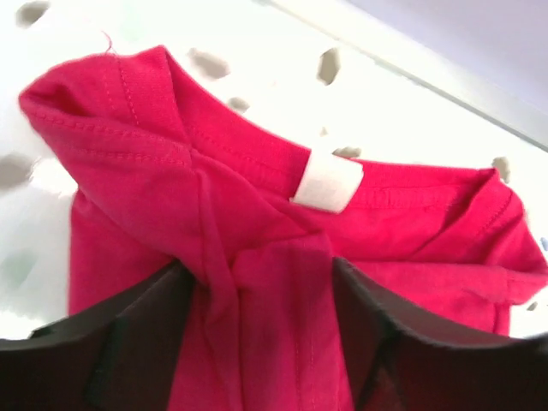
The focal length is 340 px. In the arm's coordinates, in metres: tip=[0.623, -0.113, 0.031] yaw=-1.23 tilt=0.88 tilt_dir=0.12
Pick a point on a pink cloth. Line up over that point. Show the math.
Pink cloth: at (181, 180)
Spot straight below the gripper: (260, 263)
Error right in the image ≈ -0.034 m
Error up in the image ≈ 0.035 m
Image right, in the arm's axes = (cos(yaw), sin(yaw)) = (cos(-1.23), sin(-1.23)) = (0.334, -0.942)
Image up, in the arm's axes = (-sin(yaw), cos(yaw)) = (0.942, 0.334)
Move = error right × image right + error up × image up = -0.034 × (0.334, -0.942) + 0.035 × (0.942, 0.334) = (0.022, 0.044) m
New position = tip + move = (0.623, -0.113) + (0.022, 0.044) = (0.645, -0.069) m
Distance to move = √(0.022² + 0.044²) = 0.049 m
Lined up before the move (within 0.02 m)? 0.049 ≥ 0.02, so no
